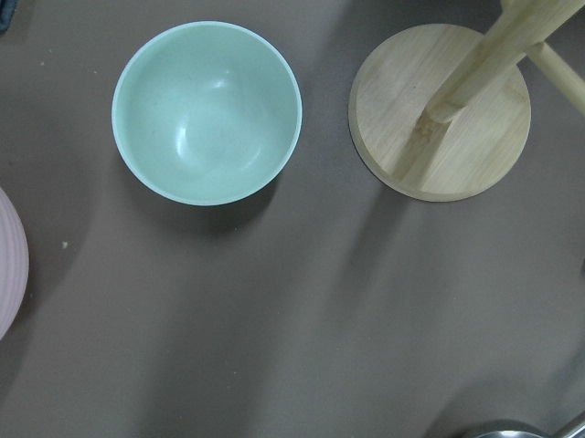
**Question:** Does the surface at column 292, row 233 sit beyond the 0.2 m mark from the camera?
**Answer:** Yes.

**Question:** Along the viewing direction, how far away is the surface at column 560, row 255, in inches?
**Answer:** Roughly 13.7 in.

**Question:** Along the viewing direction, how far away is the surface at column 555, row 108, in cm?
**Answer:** Roughly 36.1 cm.

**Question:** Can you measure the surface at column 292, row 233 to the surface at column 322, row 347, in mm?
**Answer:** Roughly 95 mm.

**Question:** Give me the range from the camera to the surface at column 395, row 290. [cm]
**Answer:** Roughly 34.6 cm.

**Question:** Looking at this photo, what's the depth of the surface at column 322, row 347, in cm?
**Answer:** Roughly 34.1 cm.

